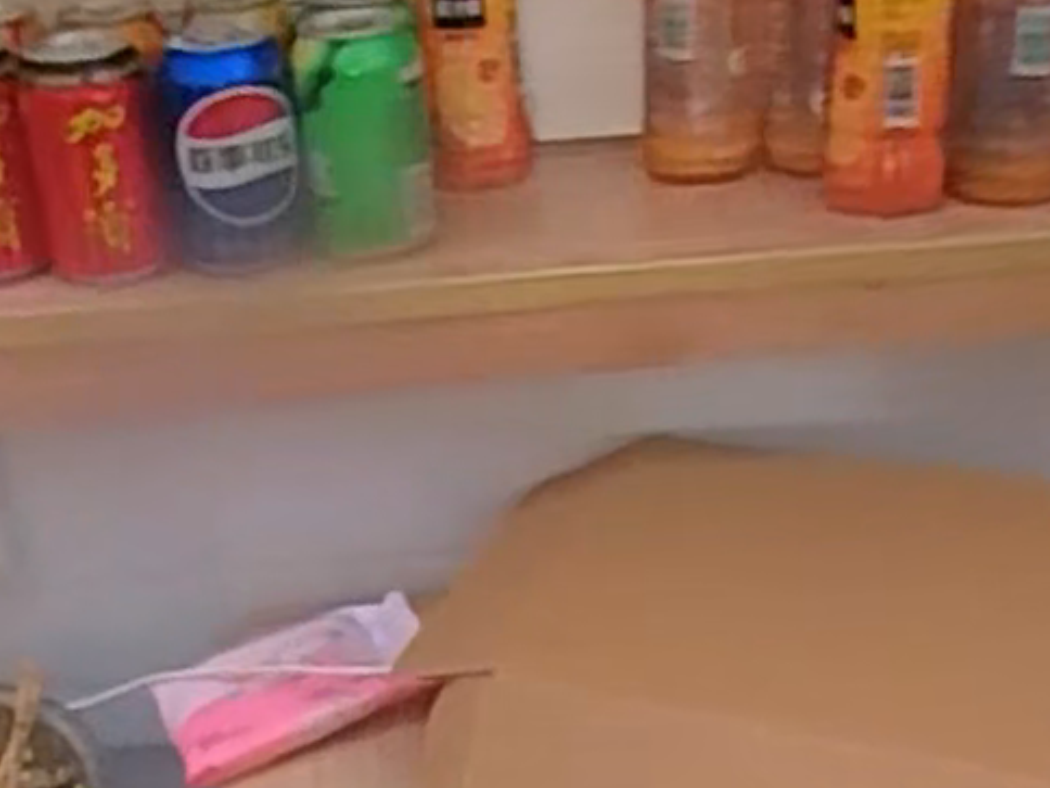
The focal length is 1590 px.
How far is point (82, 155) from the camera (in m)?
0.761
